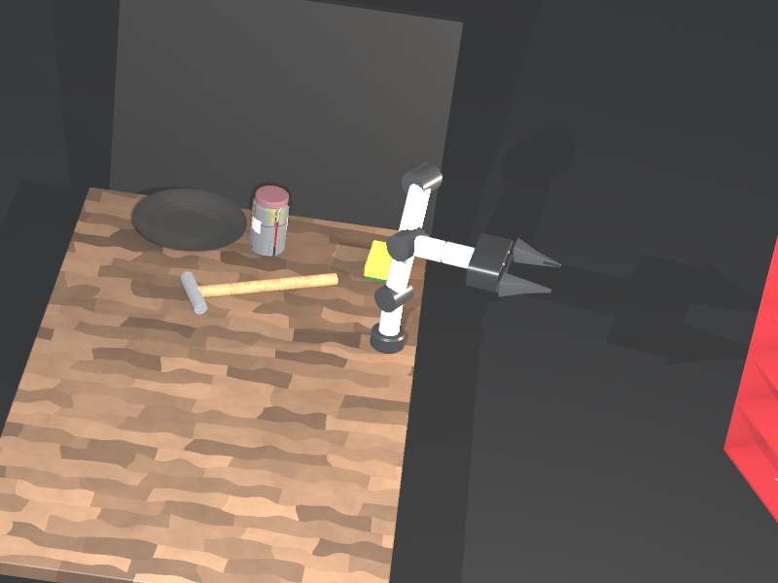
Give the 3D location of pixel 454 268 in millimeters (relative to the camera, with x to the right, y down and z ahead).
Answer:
(184, -64, 6386)

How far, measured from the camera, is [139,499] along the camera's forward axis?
3981mm

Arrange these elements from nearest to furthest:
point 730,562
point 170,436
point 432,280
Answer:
point 170,436 → point 730,562 → point 432,280

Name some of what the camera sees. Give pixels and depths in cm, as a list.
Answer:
- hammer (249, 287): 452.2 cm
- plate (190, 220): 472.8 cm

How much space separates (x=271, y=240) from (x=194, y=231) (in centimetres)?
17.7

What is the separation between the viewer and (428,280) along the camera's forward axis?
632.2 centimetres

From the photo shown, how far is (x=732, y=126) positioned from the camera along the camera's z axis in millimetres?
7246

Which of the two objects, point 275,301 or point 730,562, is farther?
point 730,562

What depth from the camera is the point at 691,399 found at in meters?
6.00

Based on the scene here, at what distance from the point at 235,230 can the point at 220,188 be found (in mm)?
506

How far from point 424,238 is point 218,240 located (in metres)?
0.68

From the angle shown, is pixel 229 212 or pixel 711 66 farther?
pixel 711 66

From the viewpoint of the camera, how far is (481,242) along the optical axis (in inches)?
162.51

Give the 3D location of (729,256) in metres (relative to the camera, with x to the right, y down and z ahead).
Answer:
(0.988, -0.103, 6.609)

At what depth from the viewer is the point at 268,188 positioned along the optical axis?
462.5 centimetres

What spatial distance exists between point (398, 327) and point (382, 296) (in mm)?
84

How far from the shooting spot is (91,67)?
708.1cm

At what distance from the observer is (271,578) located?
385.3cm
